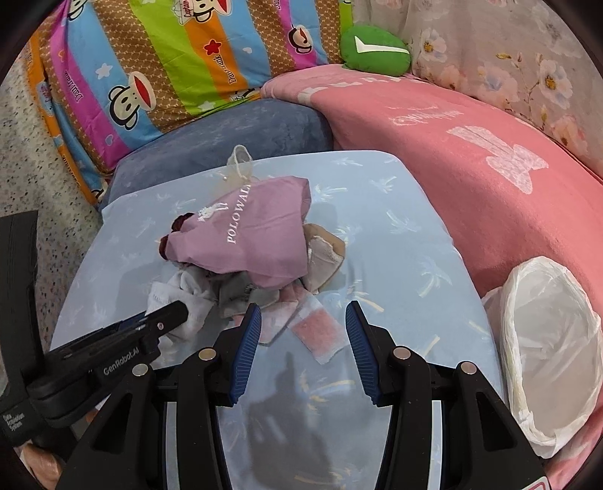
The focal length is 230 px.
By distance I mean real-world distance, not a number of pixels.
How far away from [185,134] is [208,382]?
0.858m

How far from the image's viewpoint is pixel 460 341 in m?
0.176

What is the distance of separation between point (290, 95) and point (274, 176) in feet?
1.754

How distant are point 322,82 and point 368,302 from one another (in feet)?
2.630

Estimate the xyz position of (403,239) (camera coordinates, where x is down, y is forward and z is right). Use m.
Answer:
(-0.017, 0.262, 0.120)

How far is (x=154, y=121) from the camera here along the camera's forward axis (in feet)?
2.115

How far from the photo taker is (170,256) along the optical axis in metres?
0.173

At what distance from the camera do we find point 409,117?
403 millimetres

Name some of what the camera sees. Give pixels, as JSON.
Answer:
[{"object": "lined bin", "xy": [550, 351]}]

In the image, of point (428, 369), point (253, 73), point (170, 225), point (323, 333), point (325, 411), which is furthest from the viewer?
point (253, 73)

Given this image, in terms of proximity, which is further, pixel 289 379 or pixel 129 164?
pixel 129 164

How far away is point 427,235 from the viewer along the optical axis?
10.28 inches

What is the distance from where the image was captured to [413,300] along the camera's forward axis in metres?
0.212

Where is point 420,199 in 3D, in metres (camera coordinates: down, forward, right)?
(-0.080, 0.308, 0.173)

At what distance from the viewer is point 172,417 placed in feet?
0.520

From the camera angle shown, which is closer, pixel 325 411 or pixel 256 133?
pixel 325 411

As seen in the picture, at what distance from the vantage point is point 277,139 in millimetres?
615

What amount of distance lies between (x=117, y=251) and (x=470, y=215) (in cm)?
62.5
